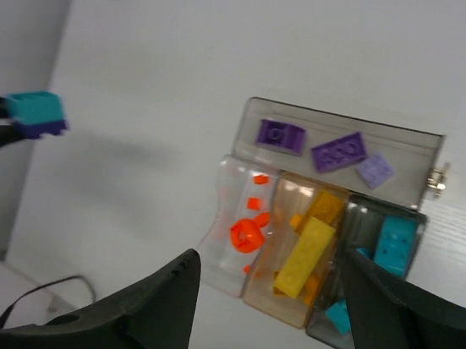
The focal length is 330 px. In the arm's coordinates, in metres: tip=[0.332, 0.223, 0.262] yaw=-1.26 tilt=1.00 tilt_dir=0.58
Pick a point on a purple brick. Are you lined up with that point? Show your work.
Purple brick: pixel (344, 151)
Spot straight below the gripper: (359, 245)
Gap right in the image ≈ -0.012 m
Gap up in the image ≈ 0.113 m
Image right, in the arm's axes = (cos(yaw), sin(yaw)) = (cos(-1.26), sin(-1.26)) = (0.306, -0.952)
Image up, in the arm's axes = (-sin(yaw), cos(yaw)) = (0.952, 0.306)
Move = gap right · image right + gap up · image up = -0.012 · (0.306, -0.952) + 0.113 · (0.952, 0.306) = (0.104, 0.046) m
Target = tip + move = (0.332, 0.223) + (0.104, 0.046) = (0.436, 0.269) m
Length of the move = √(0.104² + 0.046²) = 0.114 m
Lined up (within 0.02 m)? 0.114 ≥ 0.02, so no
